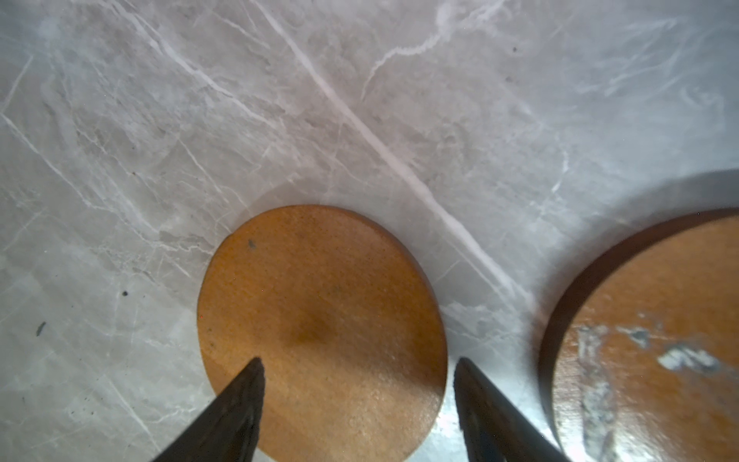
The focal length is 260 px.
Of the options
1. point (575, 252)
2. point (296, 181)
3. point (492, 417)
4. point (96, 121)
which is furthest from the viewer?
point (96, 121)

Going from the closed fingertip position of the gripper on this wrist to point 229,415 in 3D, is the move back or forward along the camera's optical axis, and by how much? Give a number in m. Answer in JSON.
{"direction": "back", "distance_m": 0.024}

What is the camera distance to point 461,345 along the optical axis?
10.1 centimetres

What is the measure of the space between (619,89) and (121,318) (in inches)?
9.60

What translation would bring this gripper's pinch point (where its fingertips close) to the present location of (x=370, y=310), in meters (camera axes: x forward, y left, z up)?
(0.004, -0.004, 0.021)

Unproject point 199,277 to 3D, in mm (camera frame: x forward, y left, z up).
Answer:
(129, 80, -23)

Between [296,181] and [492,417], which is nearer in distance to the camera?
[492,417]

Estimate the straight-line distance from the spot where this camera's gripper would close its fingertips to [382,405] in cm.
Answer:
1.8

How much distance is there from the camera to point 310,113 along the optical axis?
0.356 ft

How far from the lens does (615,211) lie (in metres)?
0.086

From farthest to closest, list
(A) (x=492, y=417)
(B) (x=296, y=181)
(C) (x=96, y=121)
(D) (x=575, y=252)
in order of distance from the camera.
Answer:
(C) (x=96, y=121), (B) (x=296, y=181), (D) (x=575, y=252), (A) (x=492, y=417)

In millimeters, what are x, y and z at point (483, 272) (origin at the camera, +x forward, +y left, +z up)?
(97, -46, -16)

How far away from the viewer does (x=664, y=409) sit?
7.9cm

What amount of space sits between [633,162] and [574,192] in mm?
19

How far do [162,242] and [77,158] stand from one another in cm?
7.0

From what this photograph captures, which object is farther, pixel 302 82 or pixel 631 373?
pixel 302 82

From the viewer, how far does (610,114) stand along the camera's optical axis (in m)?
0.084

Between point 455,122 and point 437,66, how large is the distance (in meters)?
0.021

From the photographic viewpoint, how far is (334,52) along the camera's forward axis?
104 mm

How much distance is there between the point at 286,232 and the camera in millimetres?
104

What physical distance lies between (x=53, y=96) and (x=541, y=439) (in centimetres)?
25.4

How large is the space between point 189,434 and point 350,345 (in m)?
0.054

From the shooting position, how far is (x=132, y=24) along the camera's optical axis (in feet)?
0.413

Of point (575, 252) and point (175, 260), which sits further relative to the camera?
point (175, 260)

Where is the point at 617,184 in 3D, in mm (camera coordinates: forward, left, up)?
(85, -85, 13)

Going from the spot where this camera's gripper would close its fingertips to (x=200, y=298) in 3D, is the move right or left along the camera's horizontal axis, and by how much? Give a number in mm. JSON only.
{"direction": "left", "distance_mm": 71}

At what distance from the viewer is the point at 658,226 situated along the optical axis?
0.268ft
